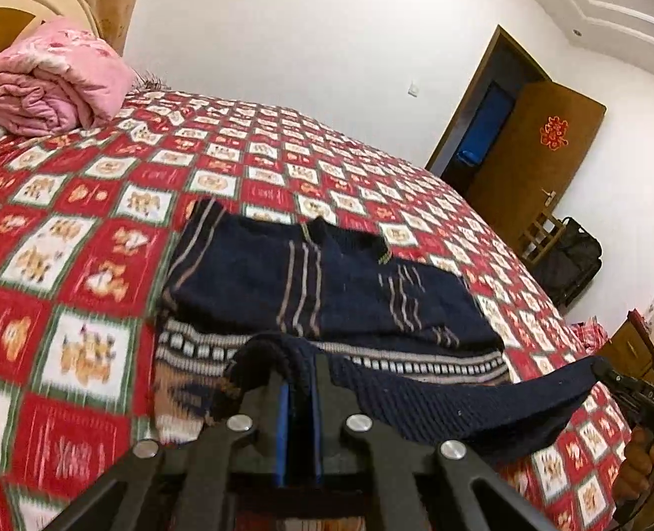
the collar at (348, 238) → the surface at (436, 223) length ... 44.2 cm.
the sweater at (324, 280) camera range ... 36.3 cm.
